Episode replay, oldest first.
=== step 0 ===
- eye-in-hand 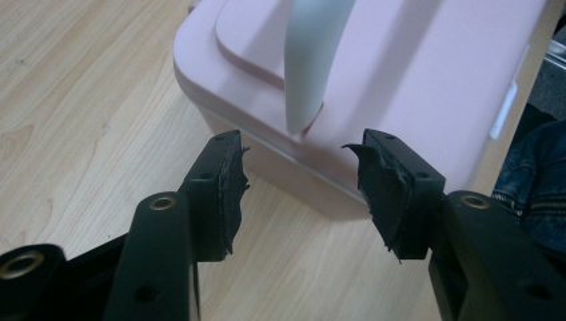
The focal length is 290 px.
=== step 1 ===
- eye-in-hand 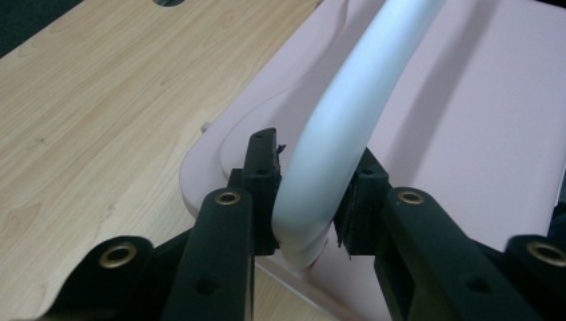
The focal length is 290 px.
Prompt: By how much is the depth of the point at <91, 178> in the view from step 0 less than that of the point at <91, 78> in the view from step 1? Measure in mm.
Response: 77 mm

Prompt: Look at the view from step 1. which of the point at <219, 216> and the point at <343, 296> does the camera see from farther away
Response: the point at <343, 296>

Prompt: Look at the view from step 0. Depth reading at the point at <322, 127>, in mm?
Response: 146 mm

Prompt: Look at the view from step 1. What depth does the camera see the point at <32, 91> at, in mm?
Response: 330 mm

